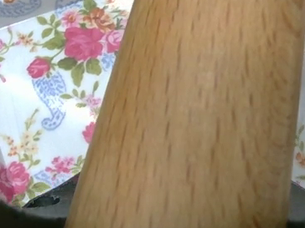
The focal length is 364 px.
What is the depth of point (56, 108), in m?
0.220
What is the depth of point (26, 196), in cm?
20.6
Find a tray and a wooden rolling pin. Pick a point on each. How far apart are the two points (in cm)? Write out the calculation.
Tray: at (30, 74), depth ≈ 22.3 cm
Wooden rolling pin: at (198, 74), depth ≈ 7.2 cm
Difference across the image ≈ 10.1 cm
Depth difference = 22.3 − 7.2 = 15.1 cm
Distance = √(difference across the image² + depth difference²) = √(10.1² + 15.1²) = 18.2 cm
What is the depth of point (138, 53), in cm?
8.0
